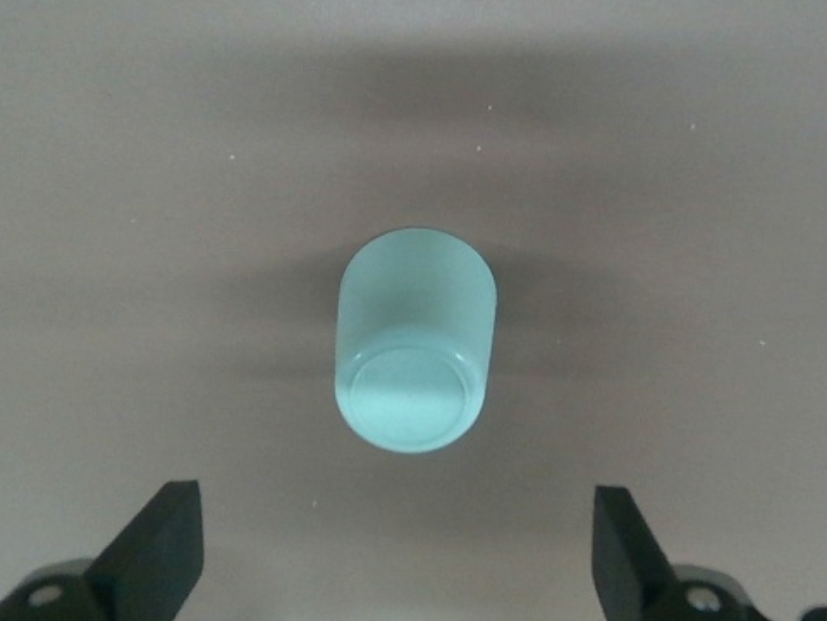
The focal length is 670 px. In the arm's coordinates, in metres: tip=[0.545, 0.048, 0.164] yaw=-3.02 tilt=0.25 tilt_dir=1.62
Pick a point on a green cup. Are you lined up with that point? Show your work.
Green cup: at (413, 343)
Where the gripper would land: (419, 342)
Error right in the picture ≈ -0.002 m
Error up in the picture ≈ 0.000 m
Picture right, in the arm's axes = (cos(yaw), sin(yaw)) = (cos(-3.02), sin(-3.02)) = (-0.993, -0.121)
Picture up, in the arm's axes = (-sin(yaw), cos(yaw)) = (0.121, -0.993)
Move = error right × picture right + error up × picture up = -0.002 × (-0.993, -0.121) + 0.000 × (0.121, -0.993) = (0.002, 0.000) m
New position = tip + move = (0.545, 0.048) + (0.002, 0.000) = (0.547, 0.048) m
Distance to move = √(0.002² + 0.000²) = 0.002 m
Lined up (within 0.02 m)? 0.002 < 0.02, so yes
